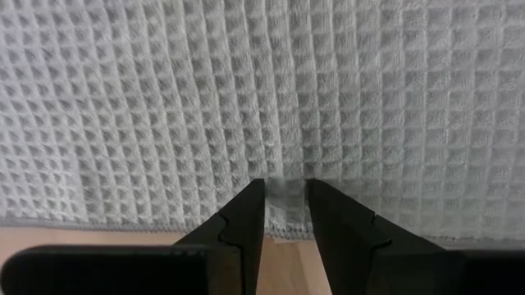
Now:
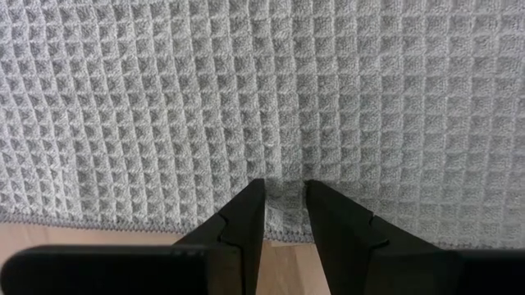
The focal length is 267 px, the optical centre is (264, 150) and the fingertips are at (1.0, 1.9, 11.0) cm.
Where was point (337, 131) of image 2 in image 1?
[338, 129]
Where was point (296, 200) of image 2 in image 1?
[298, 199]
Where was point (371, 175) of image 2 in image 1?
[372, 172]
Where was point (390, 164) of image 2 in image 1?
[391, 160]
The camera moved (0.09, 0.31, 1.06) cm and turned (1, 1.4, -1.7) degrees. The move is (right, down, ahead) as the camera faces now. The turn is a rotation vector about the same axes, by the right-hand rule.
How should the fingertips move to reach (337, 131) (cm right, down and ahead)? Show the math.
In image 1: (338, 129)
Lens distortion: small
With the camera's turn undone = (338, 129) rotated by (-1, -1.4, 1.7) degrees = (331, 136)
Parallax in x = 331 - 337 = -6 px, too small to triangulate
Estimated depth ≈ 10.2 cm
Right of the camera = (x - centre x) * depth / focal length = (337 - 264) * 10.2 / 267 = 2.8 cm
Down from the camera = (y - centre y) * depth / focal length = (131 - 150) * 10.2 / 267 = -0.7 cm
Offset = (right, down, depth) - fingertips = (2.8, -0.7, 10.2) - (1.0, 1.9, 11.0) = (1.8, -2.6, -0.8) cm
Between the fingers? no
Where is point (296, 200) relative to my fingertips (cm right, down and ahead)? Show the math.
In image 1: (298, 199)
Lens distortion: small
With the camera's turn undone = (298, 199) rotated by (-1, -1.4, 1.7) degrees = (290, 205)
Parallax in x = 290 - 296 = -6 px, too small to triangulate
Estimated depth ≈ 11.0 cm
Right of the camera = (x - centre x) * depth / focal length = (296 - 264) * 11.0 / 267 = 1.3 cm
Down from the camera = (y - centre y) * depth / focal length = (200 - 150) * 11.0 / 267 = 2.1 cm
Offset = (right, down, depth) - fingertips = (1.3, 2.1, 11.0) - (1.0, 1.9, 11.0) = (0.3, 0.2, 0.0) cm
Between the fingers? yes
